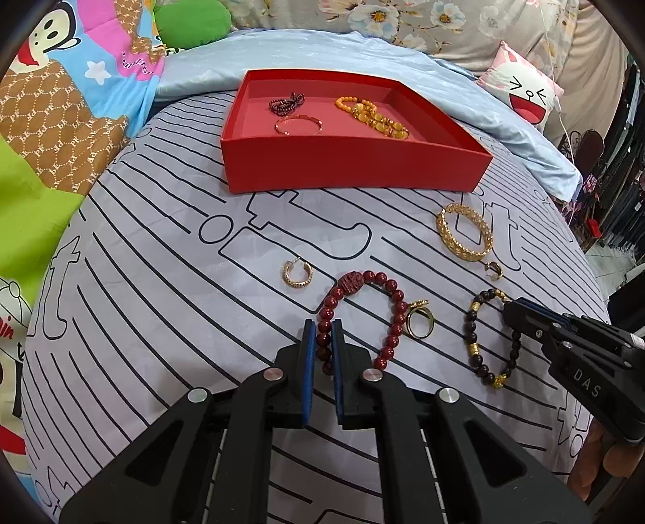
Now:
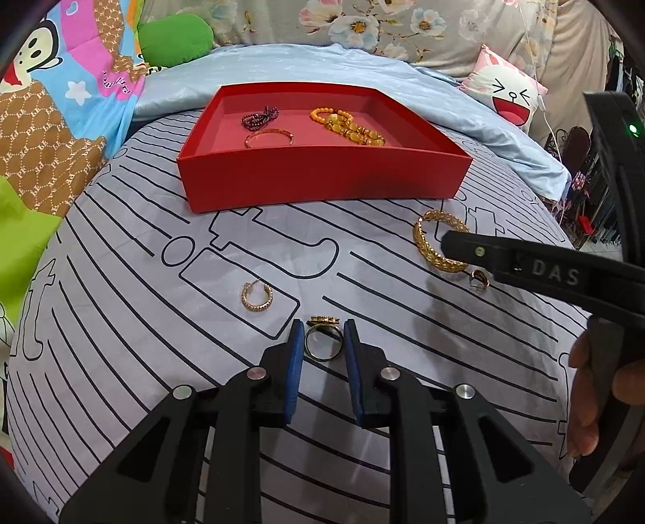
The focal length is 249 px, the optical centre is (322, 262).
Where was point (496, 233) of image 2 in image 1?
[510, 228]
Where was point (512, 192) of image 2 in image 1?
[525, 191]
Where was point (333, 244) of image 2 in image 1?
[366, 228]
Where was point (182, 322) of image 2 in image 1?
[223, 297]
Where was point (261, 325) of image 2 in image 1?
[301, 301]
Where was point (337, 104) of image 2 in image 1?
[361, 93]
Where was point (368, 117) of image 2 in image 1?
[390, 108]
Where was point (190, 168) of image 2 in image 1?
[231, 150]
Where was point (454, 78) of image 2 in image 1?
[472, 72]
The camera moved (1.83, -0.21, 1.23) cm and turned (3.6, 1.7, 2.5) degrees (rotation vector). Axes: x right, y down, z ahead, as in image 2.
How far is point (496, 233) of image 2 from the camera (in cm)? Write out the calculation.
Same point in image 1: (510, 228)
Lens distortion: too large to triangulate
Depth by eye ≈ 20.4 cm
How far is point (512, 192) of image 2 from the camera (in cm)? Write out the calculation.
Same point in image 1: (525, 191)
Lens distortion: too large to triangulate
Depth by eye ≈ 27.0 cm
